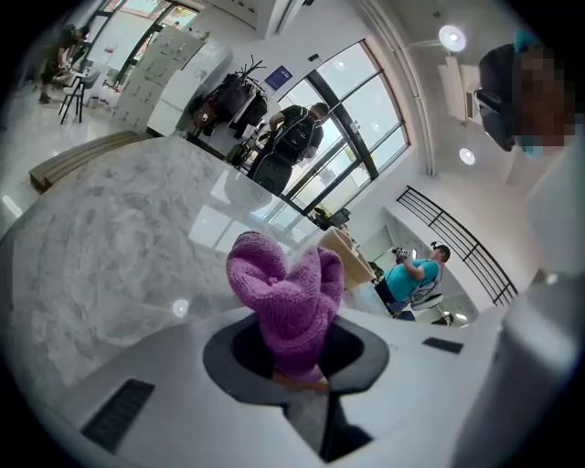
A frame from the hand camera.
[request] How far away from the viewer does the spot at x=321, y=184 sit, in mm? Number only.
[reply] 3801
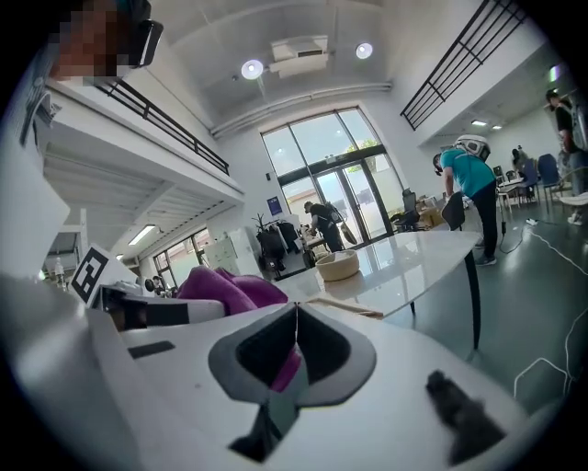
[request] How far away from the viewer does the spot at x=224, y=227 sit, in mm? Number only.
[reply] 3709
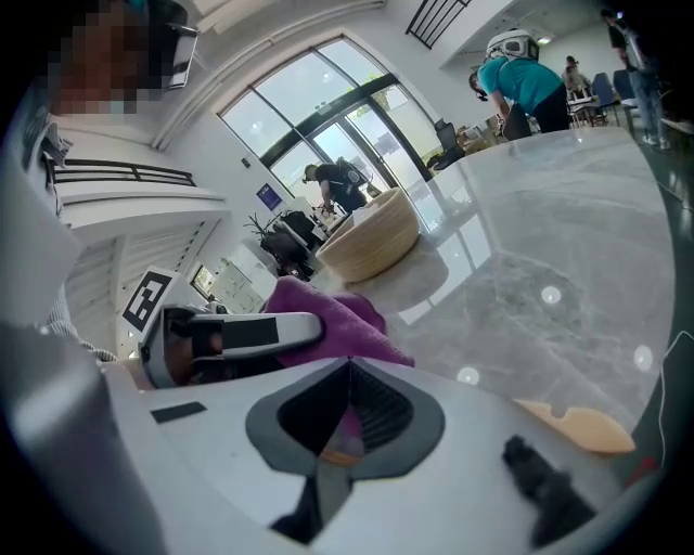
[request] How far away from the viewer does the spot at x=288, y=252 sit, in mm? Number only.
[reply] 2417
